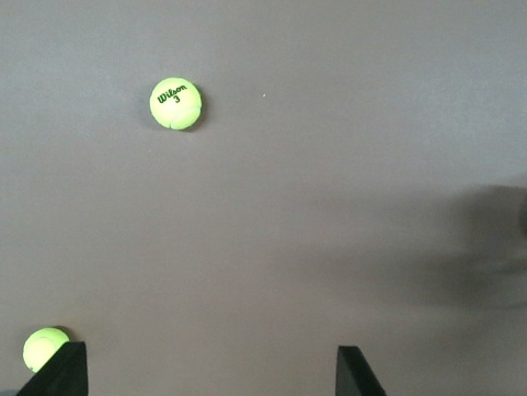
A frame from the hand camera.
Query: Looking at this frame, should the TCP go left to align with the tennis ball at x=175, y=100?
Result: yes
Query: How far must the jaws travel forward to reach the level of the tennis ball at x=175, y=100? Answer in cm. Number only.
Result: 40.7
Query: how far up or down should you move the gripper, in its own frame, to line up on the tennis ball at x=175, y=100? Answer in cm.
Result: 16.9 up
